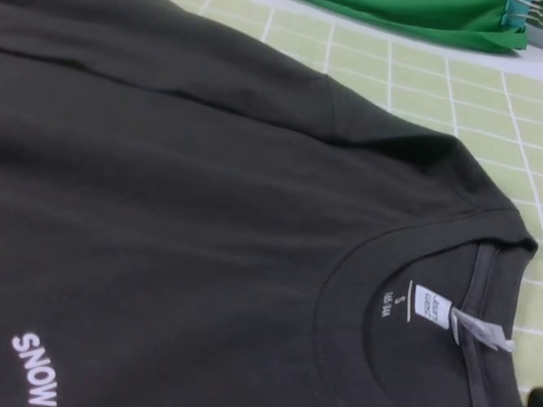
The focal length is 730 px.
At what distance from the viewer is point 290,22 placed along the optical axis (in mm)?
576

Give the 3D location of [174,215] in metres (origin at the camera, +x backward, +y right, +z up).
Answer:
(-0.353, -0.045, -0.006)

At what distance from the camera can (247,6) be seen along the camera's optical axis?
0.583 meters

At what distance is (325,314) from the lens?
0.314 metres

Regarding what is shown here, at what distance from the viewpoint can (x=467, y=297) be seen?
337 mm

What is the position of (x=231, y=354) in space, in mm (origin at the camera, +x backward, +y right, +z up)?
(-288, -15, -59)

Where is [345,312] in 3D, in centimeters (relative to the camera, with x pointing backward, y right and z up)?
(-31.6, 3.2, -4.7)

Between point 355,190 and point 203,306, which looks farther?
point 355,190

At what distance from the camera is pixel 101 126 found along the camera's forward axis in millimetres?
402

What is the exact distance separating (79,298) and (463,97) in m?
0.340

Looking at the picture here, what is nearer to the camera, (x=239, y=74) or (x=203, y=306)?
(x=203, y=306)

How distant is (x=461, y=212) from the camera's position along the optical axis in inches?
15.71

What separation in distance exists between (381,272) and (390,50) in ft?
0.927

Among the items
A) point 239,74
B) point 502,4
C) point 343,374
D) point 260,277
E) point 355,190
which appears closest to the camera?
point 343,374

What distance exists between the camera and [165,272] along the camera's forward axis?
32.1 cm

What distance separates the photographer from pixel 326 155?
0.420m

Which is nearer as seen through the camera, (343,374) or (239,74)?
(343,374)

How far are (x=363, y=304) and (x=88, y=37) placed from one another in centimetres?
26.0

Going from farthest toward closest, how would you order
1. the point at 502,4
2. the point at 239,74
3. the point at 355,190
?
the point at 502,4 > the point at 239,74 > the point at 355,190

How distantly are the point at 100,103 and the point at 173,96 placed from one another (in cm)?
4.2

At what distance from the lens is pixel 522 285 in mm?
366

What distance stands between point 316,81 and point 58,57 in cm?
14.9

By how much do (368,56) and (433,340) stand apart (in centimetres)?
30.0
